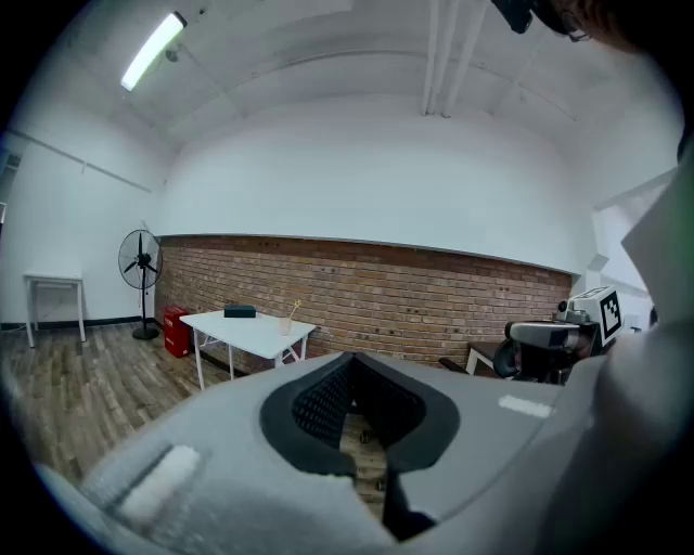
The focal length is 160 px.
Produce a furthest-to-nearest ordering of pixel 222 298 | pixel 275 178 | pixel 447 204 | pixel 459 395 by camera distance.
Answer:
pixel 222 298 → pixel 275 178 → pixel 447 204 → pixel 459 395

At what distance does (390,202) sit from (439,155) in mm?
596

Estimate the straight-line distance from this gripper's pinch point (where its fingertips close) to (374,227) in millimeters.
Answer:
1059

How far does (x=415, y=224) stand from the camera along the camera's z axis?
1038 millimetres

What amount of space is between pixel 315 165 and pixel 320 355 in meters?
1.548

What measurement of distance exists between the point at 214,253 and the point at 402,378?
2069 mm

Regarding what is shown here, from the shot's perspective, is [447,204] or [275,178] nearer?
[447,204]

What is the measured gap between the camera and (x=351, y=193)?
111.6 centimetres

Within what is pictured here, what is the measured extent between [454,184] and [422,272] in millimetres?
709

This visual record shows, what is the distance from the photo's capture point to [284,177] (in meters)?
1.218

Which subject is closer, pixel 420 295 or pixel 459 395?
pixel 459 395

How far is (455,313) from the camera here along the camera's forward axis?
1091 millimetres

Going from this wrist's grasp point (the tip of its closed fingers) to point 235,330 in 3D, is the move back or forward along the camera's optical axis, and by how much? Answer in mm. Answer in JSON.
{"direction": "forward", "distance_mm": 757}

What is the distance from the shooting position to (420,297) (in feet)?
3.749

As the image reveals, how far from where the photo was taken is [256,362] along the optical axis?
1.338m

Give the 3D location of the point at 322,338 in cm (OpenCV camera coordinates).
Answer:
(-20.6, 49.9, 123.7)

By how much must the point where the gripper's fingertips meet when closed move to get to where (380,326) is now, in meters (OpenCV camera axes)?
(0.225, 0.327, 1.065)

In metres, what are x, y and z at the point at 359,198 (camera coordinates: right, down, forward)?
(0.077, -0.552, 1.105)

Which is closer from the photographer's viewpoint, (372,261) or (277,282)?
(372,261)

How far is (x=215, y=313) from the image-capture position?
1049 millimetres

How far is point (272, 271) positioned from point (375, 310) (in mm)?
918

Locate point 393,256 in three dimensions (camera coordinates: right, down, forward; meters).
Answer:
(0.330, -0.146, 1.190)

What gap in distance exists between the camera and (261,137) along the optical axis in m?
1.306

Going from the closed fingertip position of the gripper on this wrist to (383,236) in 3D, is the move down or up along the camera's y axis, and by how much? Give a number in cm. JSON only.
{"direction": "up", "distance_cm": 31.6}

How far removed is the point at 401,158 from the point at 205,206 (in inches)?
78.77

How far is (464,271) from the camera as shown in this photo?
1.098m

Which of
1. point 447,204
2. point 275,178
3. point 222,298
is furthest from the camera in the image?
point 222,298
